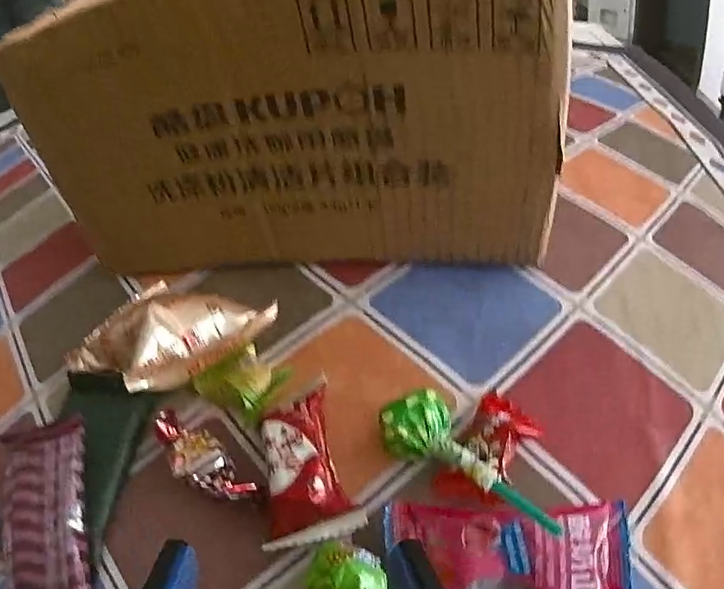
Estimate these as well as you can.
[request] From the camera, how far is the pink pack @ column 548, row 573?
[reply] about 5.0 inches
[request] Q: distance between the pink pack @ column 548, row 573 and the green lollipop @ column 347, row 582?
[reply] about 2.4 inches
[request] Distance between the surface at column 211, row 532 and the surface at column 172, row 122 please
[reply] about 6.4 inches
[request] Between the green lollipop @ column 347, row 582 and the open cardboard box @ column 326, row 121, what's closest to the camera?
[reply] the green lollipop
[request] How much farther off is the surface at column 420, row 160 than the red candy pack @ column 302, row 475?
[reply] about 1.8 inches
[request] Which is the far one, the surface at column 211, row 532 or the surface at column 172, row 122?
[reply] the surface at column 172, row 122
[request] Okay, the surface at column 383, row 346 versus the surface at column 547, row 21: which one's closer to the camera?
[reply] the surface at column 547, row 21
